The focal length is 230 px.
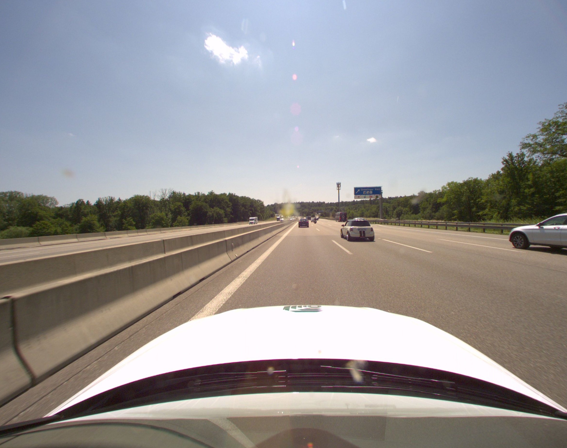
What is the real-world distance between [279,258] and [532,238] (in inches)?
436

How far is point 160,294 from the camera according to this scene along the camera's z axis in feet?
14.6

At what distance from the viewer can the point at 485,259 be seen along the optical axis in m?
7.91

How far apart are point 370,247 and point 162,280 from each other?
9.52 m

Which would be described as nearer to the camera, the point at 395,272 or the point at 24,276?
the point at 24,276

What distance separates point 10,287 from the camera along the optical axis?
4.03m

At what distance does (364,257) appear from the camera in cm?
887

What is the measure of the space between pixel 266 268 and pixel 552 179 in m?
69.5

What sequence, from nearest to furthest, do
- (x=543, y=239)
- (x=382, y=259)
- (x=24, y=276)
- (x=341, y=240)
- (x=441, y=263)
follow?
1. (x=24, y=276)
2. (x=441, y=263)
3. (x=382, y=259)
4. (x=543, y=239)
5. (x=341, y=240)

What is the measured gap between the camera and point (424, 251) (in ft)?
32.8

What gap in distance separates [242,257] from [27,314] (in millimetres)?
7138

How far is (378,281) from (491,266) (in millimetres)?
4239

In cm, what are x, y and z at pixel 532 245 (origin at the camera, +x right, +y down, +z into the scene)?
(1087, 91, 950)

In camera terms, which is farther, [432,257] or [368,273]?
[432,257]

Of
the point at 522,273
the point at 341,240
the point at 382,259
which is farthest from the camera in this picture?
the point at 341,240

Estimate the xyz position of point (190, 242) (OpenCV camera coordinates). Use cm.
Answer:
(-378, 75, 987)

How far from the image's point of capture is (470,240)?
14561mm

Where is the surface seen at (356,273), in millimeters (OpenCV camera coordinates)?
(2020, 1358, 6382)

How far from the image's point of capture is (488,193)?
197 feet

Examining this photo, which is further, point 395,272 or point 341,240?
point 341,240

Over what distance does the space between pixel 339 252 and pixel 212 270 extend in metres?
5.61

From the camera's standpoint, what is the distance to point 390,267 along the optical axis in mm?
6989

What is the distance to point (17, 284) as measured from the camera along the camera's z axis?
410 cm
